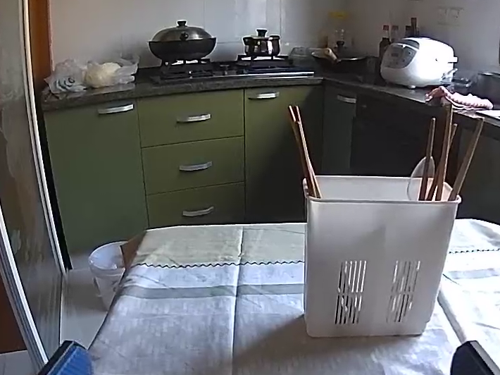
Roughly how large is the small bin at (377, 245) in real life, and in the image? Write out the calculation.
Actual span: about 16.7 cm
Edge pixels: (378, 334), (383, 177)
Span in the image = sqrt((383 - 378)^2 + (334 - 177)^2) = 157 px
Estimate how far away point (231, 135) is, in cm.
195.3
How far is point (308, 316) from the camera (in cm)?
44.1
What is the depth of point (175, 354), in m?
0.43
